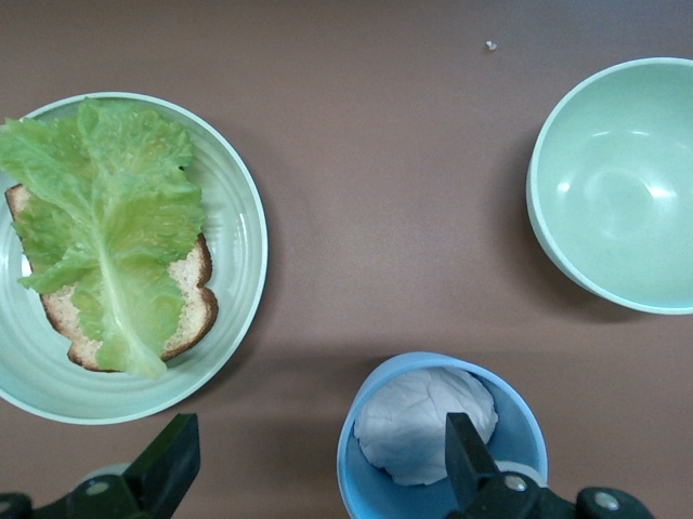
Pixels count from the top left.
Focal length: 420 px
the green plate at (x=244, y=234) distance from lens - 10.4 in
the surface at (x=73, y=404) distance from the surface at (x=166, y=413) - 2.1 in
depth of the green bowl - 10.1 in
the surface at (x=276, y=386) distance from lens - 10.4 in
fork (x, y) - no fork in this image
